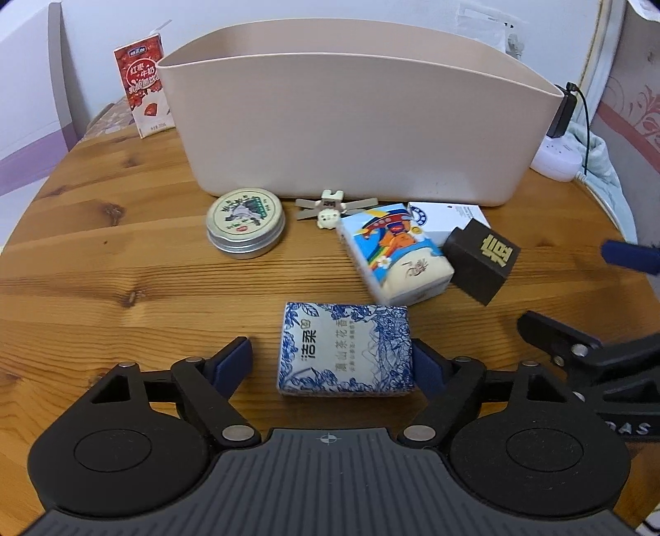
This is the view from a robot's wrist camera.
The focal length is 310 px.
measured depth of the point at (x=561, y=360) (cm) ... 12.0
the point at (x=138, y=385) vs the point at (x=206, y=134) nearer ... point at (x=138, y=385)
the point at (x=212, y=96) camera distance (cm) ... 15.0
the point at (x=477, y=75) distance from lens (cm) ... 13.2
